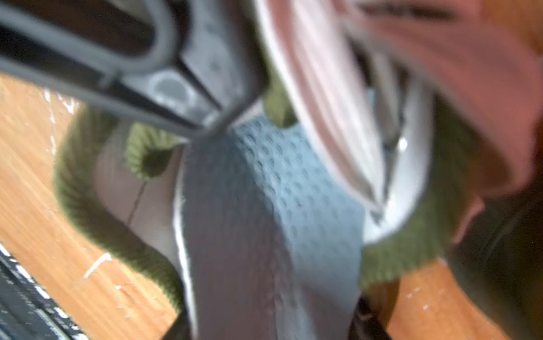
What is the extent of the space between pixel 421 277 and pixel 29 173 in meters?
0.259

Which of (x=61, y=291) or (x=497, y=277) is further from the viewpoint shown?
(x=61, y=291)

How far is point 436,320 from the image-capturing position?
0.159m

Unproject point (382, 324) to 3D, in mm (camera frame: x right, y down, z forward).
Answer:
(35, 45, 79)

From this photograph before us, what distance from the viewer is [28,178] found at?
16.6 cm

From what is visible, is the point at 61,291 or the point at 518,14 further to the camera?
the point at 61,291

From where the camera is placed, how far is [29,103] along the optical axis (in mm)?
149

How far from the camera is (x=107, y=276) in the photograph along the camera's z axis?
0.600 ft

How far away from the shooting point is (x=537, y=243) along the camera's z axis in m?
0.090

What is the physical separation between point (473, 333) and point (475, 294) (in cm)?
7.0

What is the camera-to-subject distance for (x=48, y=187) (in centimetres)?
16.6

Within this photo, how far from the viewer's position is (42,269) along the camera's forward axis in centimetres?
19.0

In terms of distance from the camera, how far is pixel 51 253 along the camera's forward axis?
183 millimetres

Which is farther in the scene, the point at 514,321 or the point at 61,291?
the point at 61,291

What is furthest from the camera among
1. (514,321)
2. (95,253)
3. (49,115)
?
(95,253)

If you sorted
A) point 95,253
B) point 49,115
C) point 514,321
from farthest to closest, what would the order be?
point 95,253, point 49,115, point 514,321

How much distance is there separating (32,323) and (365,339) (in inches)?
10.90

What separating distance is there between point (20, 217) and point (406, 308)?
0.269 meters

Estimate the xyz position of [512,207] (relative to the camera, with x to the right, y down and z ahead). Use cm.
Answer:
(10.2, 1.4, 10.2)

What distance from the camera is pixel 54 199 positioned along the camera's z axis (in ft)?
0.554

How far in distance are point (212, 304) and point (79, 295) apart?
18.2cm

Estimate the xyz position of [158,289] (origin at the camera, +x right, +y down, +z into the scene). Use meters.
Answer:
(-0.080, 0.079, 0.181)
